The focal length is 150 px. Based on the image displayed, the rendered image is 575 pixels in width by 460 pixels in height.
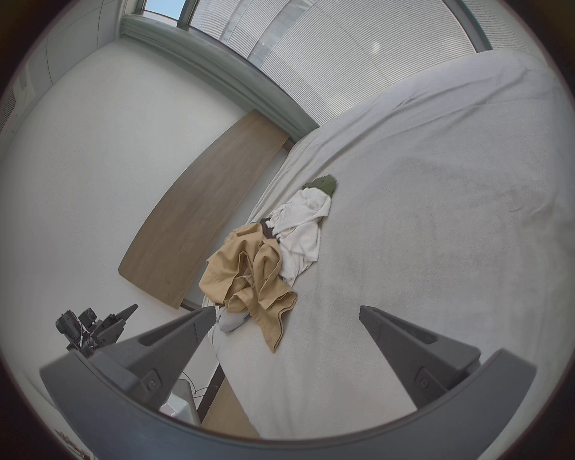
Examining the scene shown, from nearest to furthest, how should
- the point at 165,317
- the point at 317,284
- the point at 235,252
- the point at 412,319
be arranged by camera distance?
the point at 412,319 < the point at 317,284 < the point at 235,252 < the point at 165,317

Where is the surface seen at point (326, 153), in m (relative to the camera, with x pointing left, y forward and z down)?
(-0.168, 0.606, -0.325)

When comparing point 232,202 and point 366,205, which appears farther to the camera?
point 232,202

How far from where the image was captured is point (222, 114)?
100.0 cm

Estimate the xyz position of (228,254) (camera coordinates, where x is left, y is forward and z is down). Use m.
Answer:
(0.149, 0.376, 0.059)

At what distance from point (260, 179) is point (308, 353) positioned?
3.573ft

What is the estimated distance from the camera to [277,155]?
1.24 meters

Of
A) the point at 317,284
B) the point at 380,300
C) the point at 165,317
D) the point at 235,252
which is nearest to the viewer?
the point at 380,300

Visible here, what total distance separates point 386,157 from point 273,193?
24.21 inches

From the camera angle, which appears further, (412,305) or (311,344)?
(311,344)

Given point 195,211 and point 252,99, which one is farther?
point 252,99

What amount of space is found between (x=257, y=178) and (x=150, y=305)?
103.3cm

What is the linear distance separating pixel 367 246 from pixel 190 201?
0.89 metres

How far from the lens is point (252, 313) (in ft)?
1.06

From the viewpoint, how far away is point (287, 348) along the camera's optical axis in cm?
24.3

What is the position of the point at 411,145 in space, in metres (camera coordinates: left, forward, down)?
(-0.288, 0.270, -0.194)

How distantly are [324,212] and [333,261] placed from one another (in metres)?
0.13

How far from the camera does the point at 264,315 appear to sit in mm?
331

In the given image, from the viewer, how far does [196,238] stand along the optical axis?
0.78 meters

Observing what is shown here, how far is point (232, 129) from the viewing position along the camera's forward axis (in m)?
0.97

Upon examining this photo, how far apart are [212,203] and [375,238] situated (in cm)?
86.3

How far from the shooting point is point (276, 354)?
25.1 cm

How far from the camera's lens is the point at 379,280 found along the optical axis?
0.20 metres
